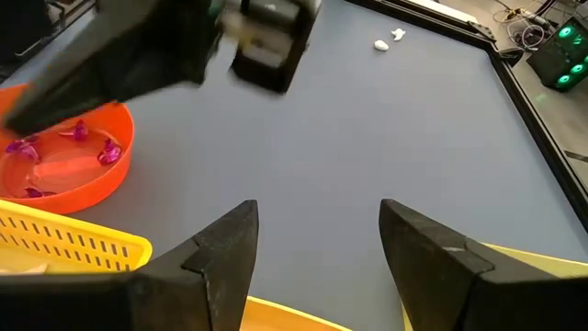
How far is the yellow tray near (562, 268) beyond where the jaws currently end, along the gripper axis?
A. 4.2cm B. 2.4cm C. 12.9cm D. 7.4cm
C. 12.9cm
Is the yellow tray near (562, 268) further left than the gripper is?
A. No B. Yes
A. No
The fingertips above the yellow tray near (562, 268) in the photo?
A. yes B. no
A. yes
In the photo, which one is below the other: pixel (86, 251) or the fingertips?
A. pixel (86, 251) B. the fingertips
A. pixel (86, 251)
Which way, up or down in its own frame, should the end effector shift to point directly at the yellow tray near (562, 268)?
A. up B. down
B. down
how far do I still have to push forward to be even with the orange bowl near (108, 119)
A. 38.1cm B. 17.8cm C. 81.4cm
B. 17.8cm
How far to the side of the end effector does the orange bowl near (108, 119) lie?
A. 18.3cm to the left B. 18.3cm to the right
A. 18.3cm to the left
